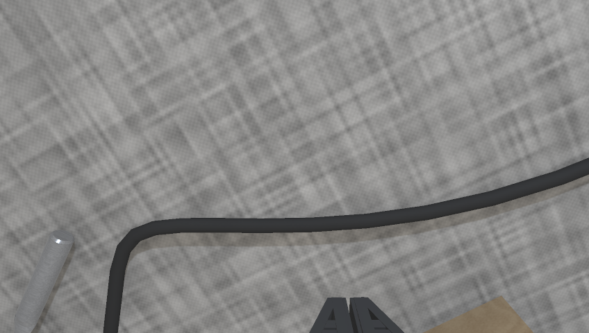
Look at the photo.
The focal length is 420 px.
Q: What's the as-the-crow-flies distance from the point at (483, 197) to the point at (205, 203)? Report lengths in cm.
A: 10.3 cm
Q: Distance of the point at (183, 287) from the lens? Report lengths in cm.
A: 16.7 cm
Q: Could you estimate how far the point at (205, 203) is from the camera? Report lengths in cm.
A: 15.8 cm
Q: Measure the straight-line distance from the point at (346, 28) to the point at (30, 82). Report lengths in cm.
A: 11.2 cm
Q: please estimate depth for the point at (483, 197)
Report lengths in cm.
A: 15.3 cm
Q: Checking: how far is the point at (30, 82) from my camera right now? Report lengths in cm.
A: 14.5 cm
